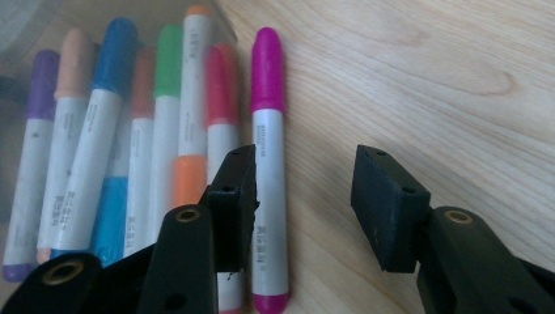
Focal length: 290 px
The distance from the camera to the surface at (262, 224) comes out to 12 cm.
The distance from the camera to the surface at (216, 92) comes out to 14 cm.
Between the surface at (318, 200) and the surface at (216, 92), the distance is 7 cm.
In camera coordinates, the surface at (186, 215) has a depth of 7 cm.
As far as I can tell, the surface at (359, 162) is 10 cm from the camera.
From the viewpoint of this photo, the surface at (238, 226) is 8 cm away.
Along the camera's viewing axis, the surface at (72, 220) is 15 cm out.
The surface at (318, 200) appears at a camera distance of 13 cm.
